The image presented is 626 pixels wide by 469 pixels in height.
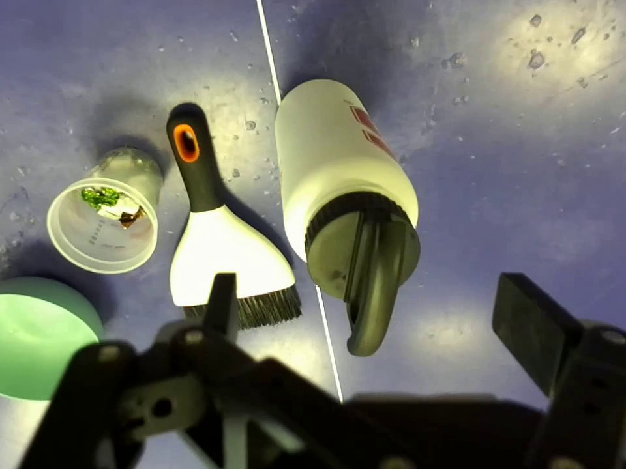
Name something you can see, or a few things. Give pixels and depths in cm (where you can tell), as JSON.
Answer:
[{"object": "green bowl", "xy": [20, 342], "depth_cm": 58.3}, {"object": "clear cup", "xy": [95, 241]}]

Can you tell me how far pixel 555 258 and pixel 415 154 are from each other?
0.792ft

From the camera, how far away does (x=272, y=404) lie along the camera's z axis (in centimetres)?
8.4

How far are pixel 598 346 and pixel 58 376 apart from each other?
63.3cm

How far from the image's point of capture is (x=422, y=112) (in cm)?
49.7

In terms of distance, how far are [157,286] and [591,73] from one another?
522 millimetres

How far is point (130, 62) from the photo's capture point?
0.437 metres

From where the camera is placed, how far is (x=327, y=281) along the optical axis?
290 millimetres

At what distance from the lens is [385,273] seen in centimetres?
23.7

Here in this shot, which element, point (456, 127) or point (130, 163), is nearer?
point (130, 163)

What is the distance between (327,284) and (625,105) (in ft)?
1.371

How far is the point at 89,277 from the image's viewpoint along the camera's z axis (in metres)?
0.558

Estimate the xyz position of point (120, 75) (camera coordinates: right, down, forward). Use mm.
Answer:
(-183, -152, 441)

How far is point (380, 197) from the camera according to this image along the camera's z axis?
279 millimetres

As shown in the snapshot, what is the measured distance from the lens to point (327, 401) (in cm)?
8.6

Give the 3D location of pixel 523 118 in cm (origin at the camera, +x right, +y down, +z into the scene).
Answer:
(21.5, -12.0, 51.3)

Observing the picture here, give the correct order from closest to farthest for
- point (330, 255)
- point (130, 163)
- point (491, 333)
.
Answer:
point (330, 255) → point (130, 163) → point (491, 333)
